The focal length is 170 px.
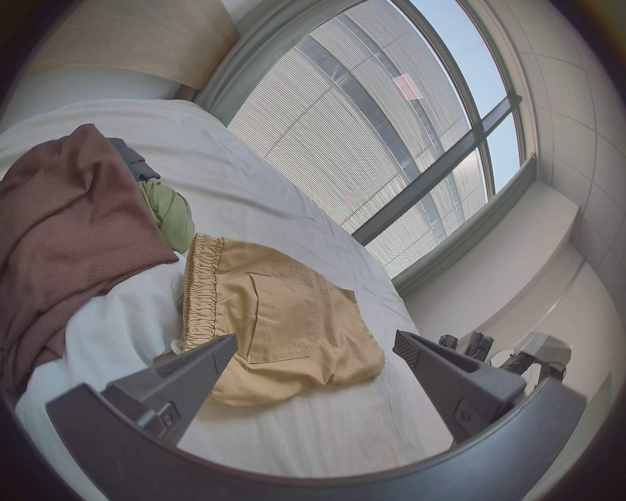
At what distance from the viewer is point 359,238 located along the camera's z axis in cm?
147.1

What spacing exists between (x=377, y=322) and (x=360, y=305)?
0.107 metres

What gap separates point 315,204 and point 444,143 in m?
1.308

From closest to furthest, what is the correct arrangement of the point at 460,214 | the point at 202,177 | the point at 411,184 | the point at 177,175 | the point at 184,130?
the point at 177,175 → the point at 202,177 → the point at 184,130 → the point at 411,184 → the point at 460,214

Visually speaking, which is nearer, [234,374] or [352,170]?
[234,374]

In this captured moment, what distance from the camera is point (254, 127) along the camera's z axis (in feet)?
2.884

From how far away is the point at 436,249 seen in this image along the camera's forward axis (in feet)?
5.053

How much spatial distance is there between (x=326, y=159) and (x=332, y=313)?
107.0 cm

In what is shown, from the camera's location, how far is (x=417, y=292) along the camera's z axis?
5.961ft

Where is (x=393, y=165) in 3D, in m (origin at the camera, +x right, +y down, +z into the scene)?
(0.641, -0.680, 1.177)

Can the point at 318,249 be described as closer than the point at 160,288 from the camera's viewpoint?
No

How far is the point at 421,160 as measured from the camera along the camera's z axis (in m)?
1.171

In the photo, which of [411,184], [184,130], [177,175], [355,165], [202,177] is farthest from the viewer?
[411,184]

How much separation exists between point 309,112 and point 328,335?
47.14 inches

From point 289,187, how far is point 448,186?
1465mm

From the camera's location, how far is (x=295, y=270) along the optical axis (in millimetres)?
311

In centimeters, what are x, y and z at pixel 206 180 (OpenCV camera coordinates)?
(-25.6, -17.0, 34.6)

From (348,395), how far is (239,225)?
412 millimetres

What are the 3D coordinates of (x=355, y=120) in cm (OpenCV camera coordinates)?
(29.1, -88.3, 95.1)

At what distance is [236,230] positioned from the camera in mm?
331

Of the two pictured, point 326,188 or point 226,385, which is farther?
point 326,188

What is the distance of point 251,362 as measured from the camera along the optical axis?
161mm

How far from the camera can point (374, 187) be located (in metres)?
1.269
